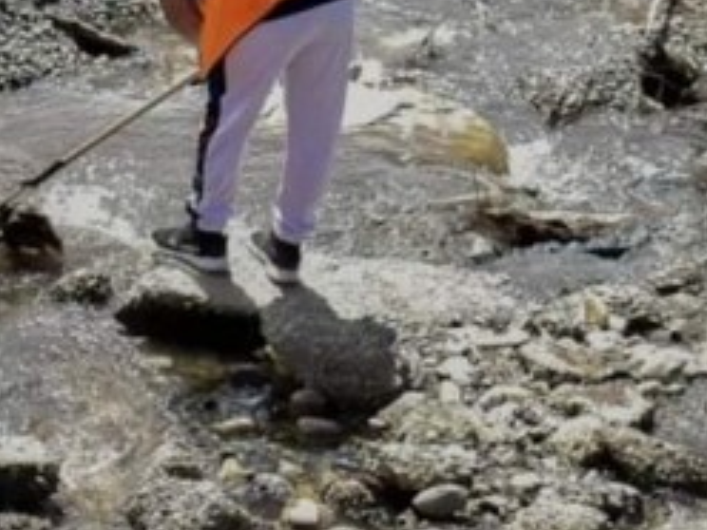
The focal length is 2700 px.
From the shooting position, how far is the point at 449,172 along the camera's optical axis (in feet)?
35.6

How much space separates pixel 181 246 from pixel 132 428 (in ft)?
3.63

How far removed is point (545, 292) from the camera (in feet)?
32.1

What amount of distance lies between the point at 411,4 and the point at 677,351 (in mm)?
4125

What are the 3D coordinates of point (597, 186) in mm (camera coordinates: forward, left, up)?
(11134, -986, 319)

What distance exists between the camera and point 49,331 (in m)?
9.03

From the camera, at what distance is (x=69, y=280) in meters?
9.32

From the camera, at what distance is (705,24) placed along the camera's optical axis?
1255 cm

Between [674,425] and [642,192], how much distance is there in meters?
2.43

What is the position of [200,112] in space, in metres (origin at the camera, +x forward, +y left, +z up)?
(11.21, 0.63, 0.63)

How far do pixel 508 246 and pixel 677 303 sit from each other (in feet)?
2.64

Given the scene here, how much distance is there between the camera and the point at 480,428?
27.7ft

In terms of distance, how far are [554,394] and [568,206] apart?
218cm

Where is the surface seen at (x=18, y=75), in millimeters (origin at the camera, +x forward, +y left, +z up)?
(11602, 1445, 821)

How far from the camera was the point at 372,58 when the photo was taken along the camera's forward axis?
12.3m

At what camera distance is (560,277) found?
9.95 m

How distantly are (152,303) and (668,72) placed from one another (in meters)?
3.84

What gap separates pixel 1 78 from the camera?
11.5m
